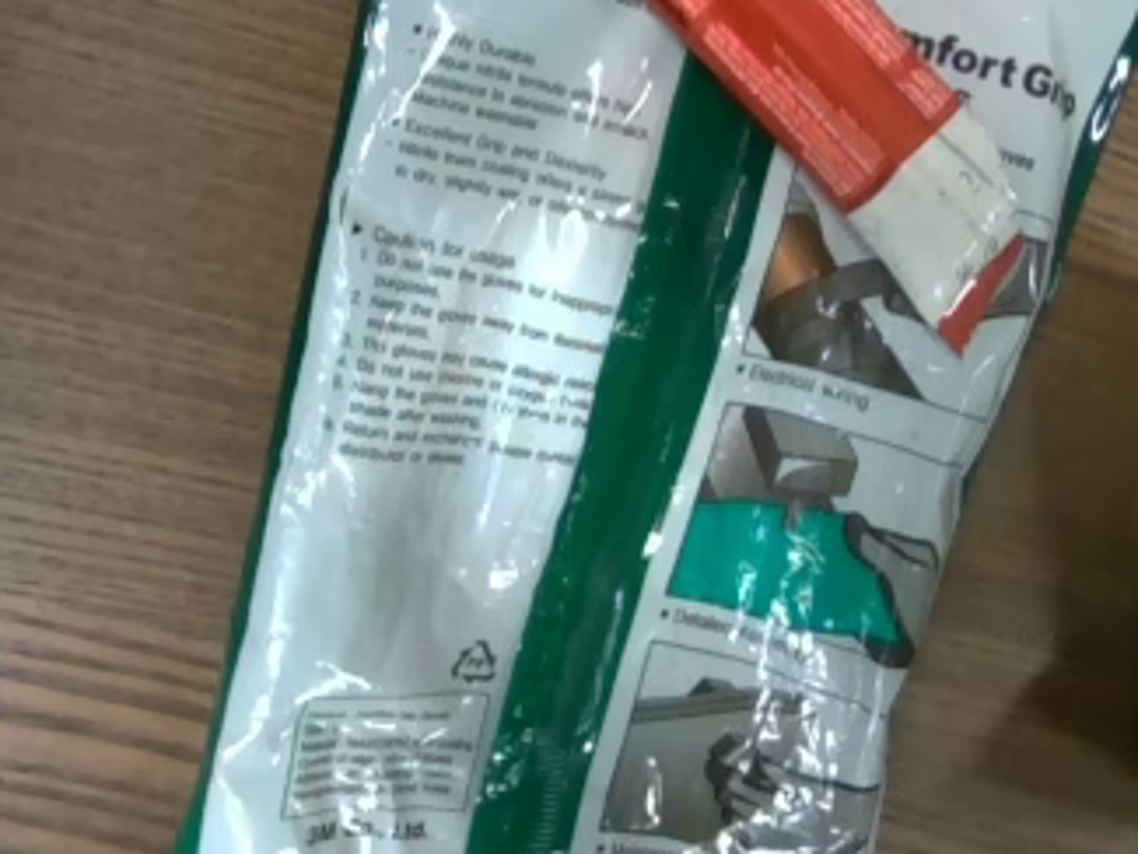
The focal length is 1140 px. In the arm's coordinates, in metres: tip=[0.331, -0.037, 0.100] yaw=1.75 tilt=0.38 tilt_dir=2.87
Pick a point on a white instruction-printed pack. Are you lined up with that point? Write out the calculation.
White instruction-printed pack: pixel (635, 421)
Where the gripper would land: (518, 396)
Error right in the picture ~ 0.020 m
Error up in the picture ~ -0.006 m
Picture right, in the arm's axes = (cos(yaw), sin(yaw)) = (cos(1.75), sin(1.75)) = (-0.178, 0.984)
Picture up, in the arm's axes = (-sin(yaw), cos(yaw)) = (-0.984, -0.178)
Move = error right * picture right + error up * picture up = 0.020 * (-0.178, 0.984) + (-0.006) * (-0.984, -0.178) = (0.002, 0.021) m
Target = tip + move = (0.331, -0.037) + (0.002, 0.021) = (0.333, -0.016) m
Length of the move = sqrt(0.002**2 + 0.021**2) = 0.021 m
Lined up (within 0.02 m)? 0.021 >= 0.02, so no
